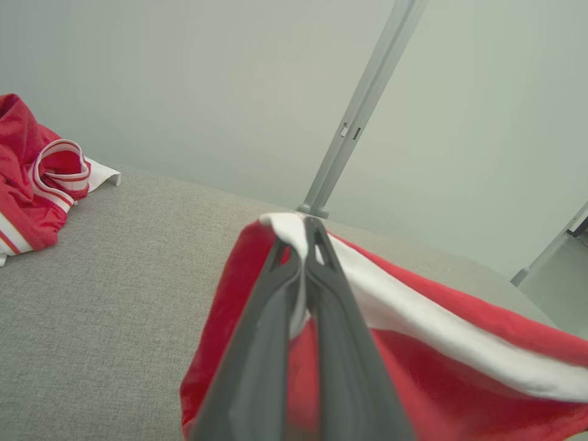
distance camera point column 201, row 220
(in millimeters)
Roughly 383 millimeters from the viewpoint.
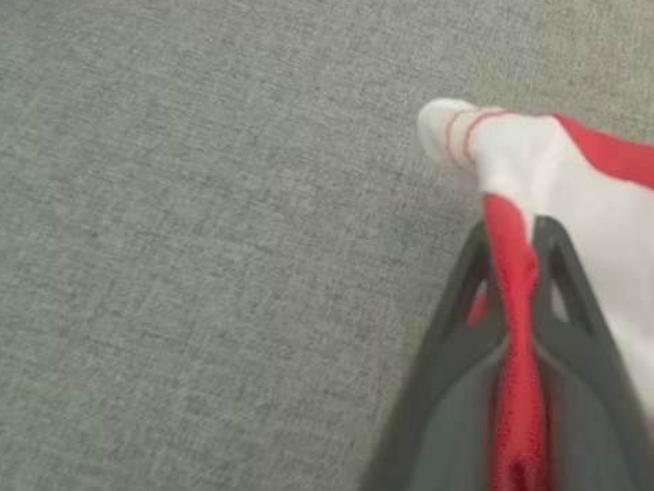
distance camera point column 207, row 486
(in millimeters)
Roughly 130 millimeters from the viewpoint.
